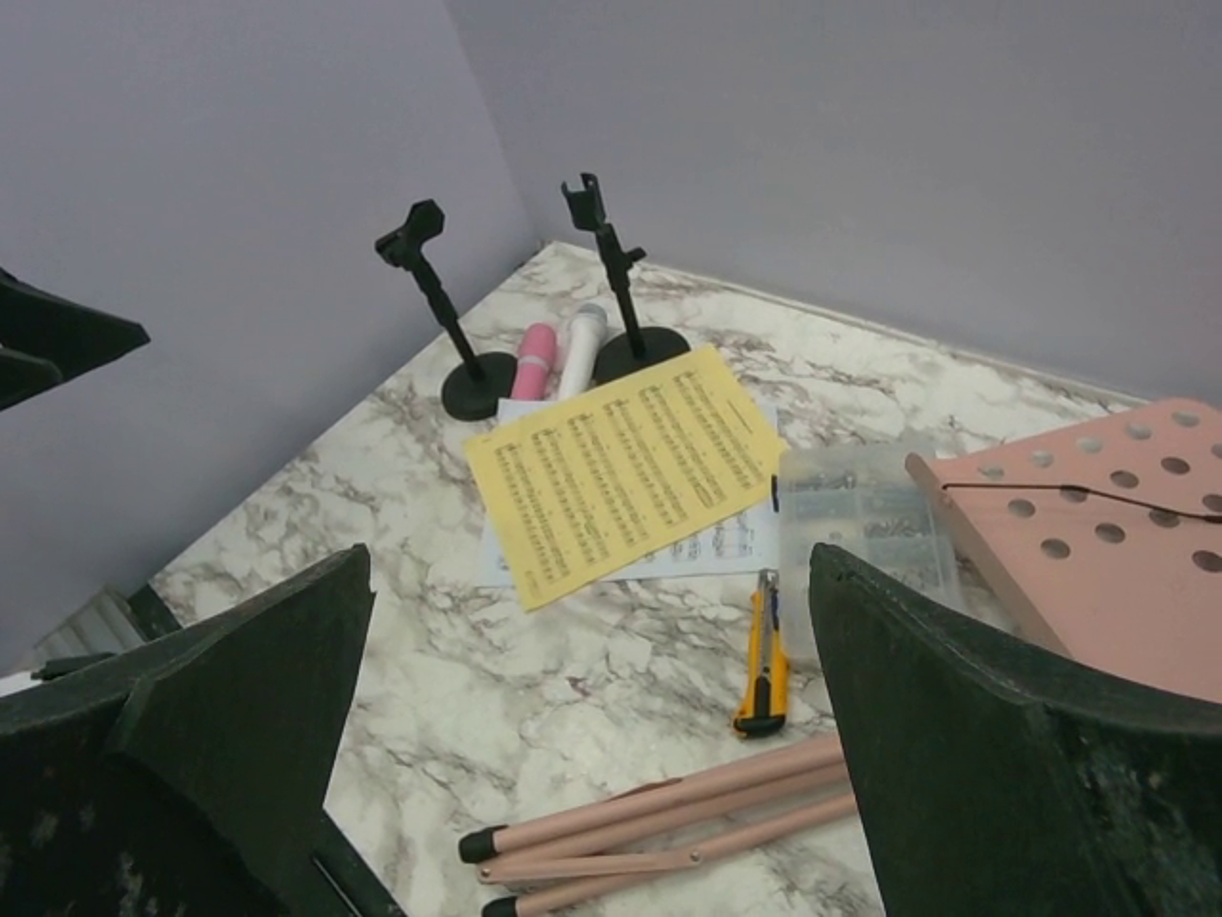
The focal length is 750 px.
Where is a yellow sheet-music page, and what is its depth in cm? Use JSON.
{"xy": [608, 476], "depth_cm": 76.6}
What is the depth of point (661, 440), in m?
0.779
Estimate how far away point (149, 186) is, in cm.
75.3
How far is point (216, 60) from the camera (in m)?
0.759
